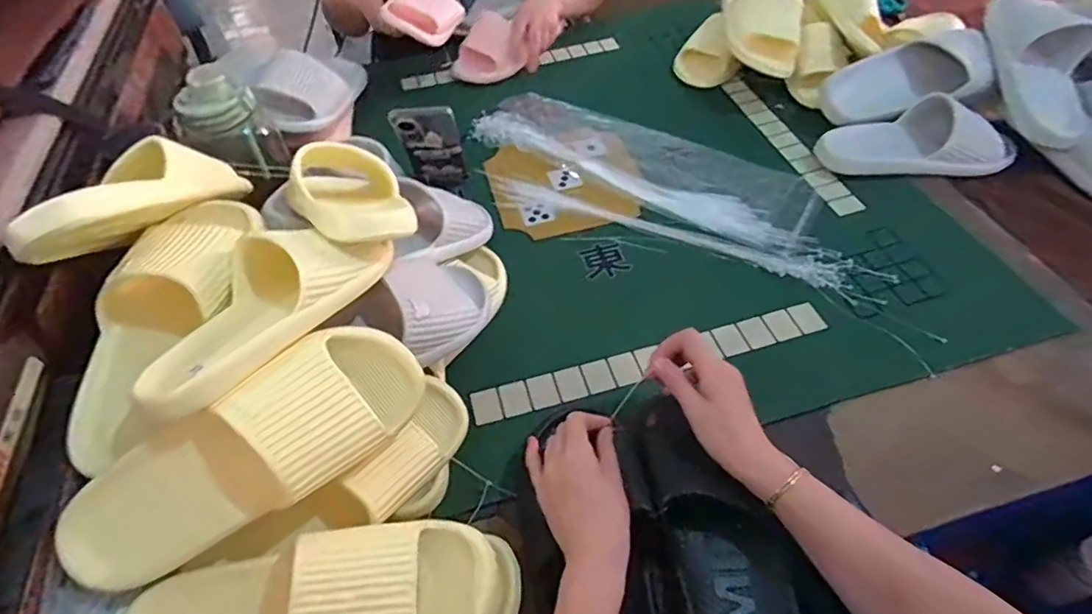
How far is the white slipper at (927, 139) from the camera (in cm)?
75.9
